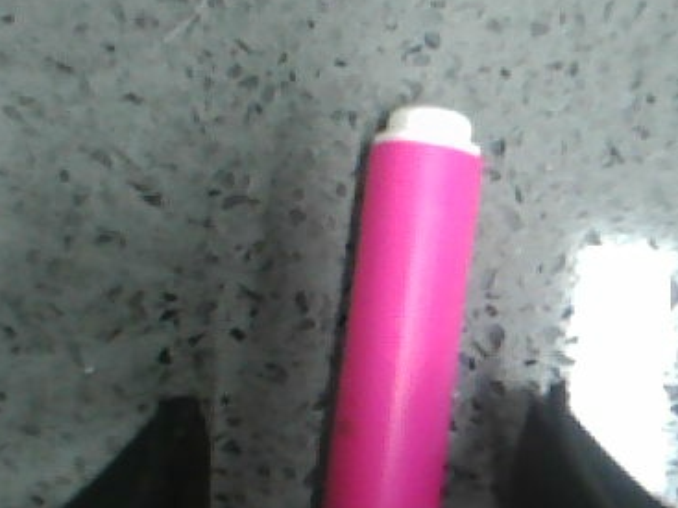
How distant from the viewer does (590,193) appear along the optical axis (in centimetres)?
13.3

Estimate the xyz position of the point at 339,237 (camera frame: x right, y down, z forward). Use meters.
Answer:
(0.000, -0.002, 0.135)

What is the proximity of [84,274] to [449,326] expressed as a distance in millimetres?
57

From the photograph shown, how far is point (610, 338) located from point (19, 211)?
89 millimetres

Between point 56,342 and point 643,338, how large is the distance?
0.085 metres

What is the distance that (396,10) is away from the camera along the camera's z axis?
0.137 metres

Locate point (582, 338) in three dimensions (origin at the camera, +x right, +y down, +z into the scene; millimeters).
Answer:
(35, 12, 130)

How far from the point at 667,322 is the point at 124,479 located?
0.078 m

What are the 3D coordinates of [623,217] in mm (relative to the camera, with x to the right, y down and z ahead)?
(42, -5, 132)

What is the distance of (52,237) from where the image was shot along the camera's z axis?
138 mm

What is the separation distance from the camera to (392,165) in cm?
11.7

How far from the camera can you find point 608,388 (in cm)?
12.9

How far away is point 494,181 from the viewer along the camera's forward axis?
13.4 centimetres

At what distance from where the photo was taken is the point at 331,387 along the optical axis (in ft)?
0.433

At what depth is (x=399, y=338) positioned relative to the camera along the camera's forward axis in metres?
0.114

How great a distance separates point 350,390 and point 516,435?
0.027 meters

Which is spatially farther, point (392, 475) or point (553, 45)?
point (553, 45)

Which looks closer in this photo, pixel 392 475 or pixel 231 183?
pixel 392 475

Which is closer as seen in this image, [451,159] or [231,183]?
[451,159]

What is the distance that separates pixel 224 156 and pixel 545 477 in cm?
6.7

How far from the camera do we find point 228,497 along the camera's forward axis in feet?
0.433
